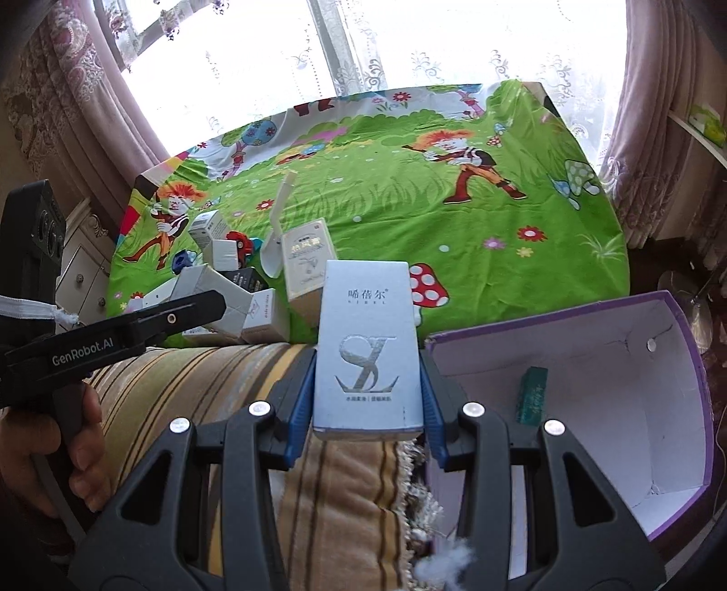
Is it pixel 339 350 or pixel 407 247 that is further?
pixel 407 247

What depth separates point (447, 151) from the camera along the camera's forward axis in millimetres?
428

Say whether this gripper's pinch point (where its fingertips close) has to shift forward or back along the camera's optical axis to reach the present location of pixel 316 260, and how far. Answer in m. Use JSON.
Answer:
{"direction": "forward", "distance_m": 0.122}

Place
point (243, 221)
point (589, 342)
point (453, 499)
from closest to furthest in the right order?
point (453, 499), point (589, 342), point (243, 221)

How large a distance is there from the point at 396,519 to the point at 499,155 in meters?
0.487

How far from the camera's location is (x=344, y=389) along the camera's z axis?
3.90 inches

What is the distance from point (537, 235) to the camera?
0.896 ft

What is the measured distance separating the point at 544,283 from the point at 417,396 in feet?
0.692

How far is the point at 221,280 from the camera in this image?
159mm

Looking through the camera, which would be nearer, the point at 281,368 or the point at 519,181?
the point at 281,368

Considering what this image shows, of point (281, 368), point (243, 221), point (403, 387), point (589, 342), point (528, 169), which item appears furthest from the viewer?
point (243, 221)

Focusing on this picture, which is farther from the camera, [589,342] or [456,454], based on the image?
[589,342]

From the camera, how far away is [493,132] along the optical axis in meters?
0.431

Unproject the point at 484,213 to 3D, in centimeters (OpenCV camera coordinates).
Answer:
(14.2, -8.4, 31.5)

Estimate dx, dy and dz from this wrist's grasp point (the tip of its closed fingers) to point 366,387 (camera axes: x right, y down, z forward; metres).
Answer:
(-0.002, 0.002, -0.030)

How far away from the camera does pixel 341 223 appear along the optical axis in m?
0.353

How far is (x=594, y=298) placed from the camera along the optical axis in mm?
210

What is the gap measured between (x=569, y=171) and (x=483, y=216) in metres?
0.157

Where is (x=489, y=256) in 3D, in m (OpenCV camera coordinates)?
(0.126, -0.027, 0.272)

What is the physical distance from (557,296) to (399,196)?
24.0cm

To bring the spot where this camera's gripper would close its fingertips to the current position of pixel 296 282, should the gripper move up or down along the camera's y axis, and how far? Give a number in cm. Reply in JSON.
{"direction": "up", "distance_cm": 3.6}

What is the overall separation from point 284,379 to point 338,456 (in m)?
0.071

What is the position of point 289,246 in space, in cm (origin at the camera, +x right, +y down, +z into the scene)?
(-8.0, -3.6, 27.3)

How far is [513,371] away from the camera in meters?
0.284

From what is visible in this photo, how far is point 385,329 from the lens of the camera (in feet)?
0.371

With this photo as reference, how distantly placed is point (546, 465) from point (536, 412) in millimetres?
238

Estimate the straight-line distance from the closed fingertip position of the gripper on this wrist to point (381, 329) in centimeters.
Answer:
2.4
